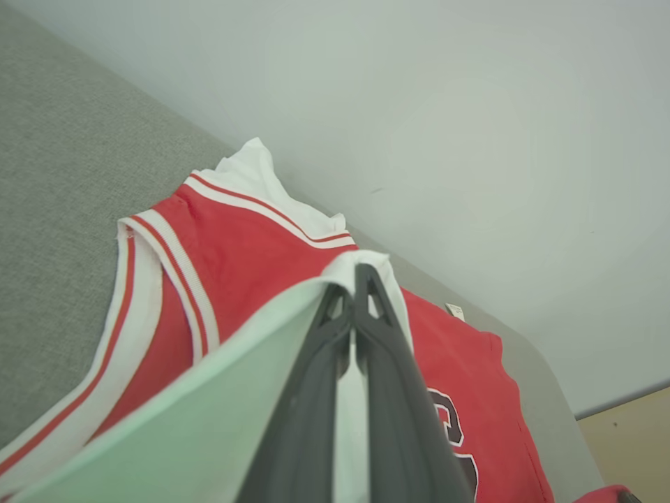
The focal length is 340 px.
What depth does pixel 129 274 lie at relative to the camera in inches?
7.50

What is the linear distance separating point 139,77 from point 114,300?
0.385m

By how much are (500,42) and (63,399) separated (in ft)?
1.763

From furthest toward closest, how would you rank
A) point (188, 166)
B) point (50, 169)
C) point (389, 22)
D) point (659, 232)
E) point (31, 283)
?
point (659, 232)
point (389, 22)
point (188, 166)
point (50, 169)
point (31, 283)

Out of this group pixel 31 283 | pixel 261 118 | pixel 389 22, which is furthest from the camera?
pixel 261 118

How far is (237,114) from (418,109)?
0.249 metres

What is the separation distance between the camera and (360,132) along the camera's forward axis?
0.489m

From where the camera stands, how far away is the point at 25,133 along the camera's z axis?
0.669 ft

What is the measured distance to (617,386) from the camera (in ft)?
3.324

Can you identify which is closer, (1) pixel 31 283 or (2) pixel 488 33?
(1) pixel 31 283

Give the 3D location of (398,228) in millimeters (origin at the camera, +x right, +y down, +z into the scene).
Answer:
(113, -42, 597)

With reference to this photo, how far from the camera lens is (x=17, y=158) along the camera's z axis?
19.0 cm

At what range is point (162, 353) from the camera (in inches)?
6.84

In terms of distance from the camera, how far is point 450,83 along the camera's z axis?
0.448 m

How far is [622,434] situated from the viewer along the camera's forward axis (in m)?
1.050

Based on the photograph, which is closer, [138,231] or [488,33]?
[138,231]

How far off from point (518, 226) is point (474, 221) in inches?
3.39

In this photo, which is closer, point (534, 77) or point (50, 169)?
point (50, 169)

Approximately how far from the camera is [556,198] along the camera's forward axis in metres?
0.562

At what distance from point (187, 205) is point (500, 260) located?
59.6 cm

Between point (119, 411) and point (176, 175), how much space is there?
0.595 ft

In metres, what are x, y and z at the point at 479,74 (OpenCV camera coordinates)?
(0.191, -0.234, 0.441)

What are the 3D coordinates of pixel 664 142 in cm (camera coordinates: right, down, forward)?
(51.9, -17.4, 49.4)
